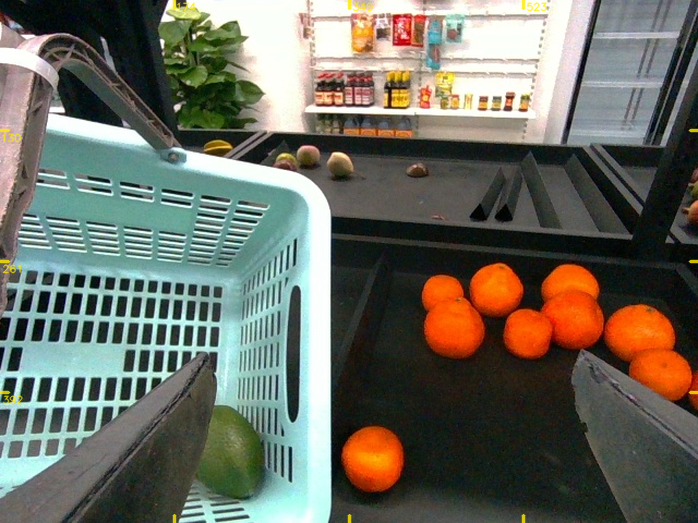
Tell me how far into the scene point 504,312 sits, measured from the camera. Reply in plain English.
The scene depth at point 504,312 is 78.6cm.
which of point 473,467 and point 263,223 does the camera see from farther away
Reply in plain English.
Depth comparison of point 473,467 and point 263,223: the farther is point 473,467.
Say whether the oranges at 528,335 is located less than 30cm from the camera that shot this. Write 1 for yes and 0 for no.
0
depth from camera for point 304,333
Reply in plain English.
The z-distance from the camera to point 304,333 is 32.8cm.
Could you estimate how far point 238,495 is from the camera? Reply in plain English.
Looking through the camera, point 238,495 is about 39.0cm away.
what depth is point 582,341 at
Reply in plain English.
Point 582,341 lies at roughly 69.7cm from the camera.
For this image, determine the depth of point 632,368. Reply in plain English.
Point 632,368 has a depth from the camera of 63.5cm.
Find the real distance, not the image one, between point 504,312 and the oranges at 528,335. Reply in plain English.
The oranges at 528,335 lie at a distance from point 504,312 of about 9.8cm.
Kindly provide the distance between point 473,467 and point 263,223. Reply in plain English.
The distance from point 473,467 to point 263,223 is 41.1cm.
